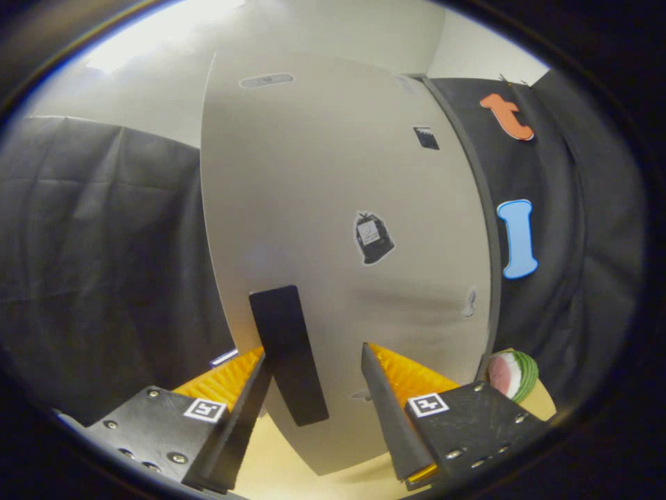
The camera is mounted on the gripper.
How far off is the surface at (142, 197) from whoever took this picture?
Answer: 56.8cm.
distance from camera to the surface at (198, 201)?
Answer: Maybe 85.2cm.
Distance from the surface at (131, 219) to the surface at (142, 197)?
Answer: Around 10.2cm.
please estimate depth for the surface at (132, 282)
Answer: Roughly 51.4cm.
